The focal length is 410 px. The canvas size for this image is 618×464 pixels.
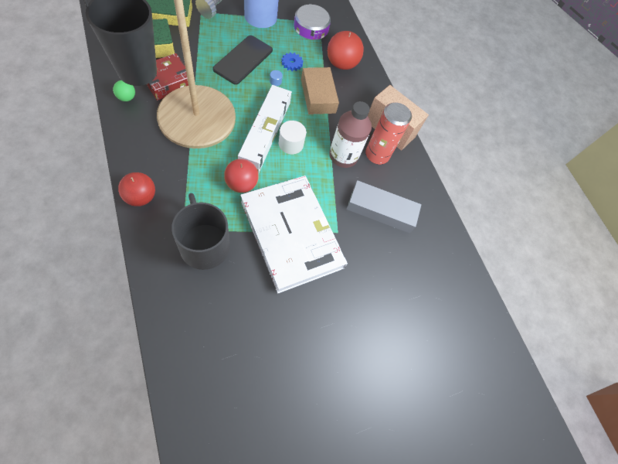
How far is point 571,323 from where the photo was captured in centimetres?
168.0

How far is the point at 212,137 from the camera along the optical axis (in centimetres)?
80.5

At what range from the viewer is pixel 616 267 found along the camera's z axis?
1824mm

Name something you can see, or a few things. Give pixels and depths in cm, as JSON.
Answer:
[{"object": "cylinder", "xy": [292, 137], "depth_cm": 79.8}, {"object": "block", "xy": [384, 206], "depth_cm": 77.8}, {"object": "box", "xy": [319, 90], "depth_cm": 86.6}]

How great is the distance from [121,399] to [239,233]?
94.1cm

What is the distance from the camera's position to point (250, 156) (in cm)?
77.2

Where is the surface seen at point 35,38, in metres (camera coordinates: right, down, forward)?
(-1.265, -0.896, 1.891)

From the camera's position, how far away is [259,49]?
36.47 inches

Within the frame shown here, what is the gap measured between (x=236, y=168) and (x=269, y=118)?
0.15 m

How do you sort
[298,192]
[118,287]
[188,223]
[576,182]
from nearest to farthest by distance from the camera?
[188,223]
[298,192]
[118,287]
[576,182]

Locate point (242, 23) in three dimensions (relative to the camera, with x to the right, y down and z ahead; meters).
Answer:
(-0.158, -0.491, 0.963)

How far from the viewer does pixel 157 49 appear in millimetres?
867

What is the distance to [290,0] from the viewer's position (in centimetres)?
102.3

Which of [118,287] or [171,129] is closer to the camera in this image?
[171,129]

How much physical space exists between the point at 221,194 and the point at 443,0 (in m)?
2.32

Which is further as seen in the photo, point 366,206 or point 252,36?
point 252,36

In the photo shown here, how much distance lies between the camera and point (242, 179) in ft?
2.40

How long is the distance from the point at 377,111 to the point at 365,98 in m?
0.09
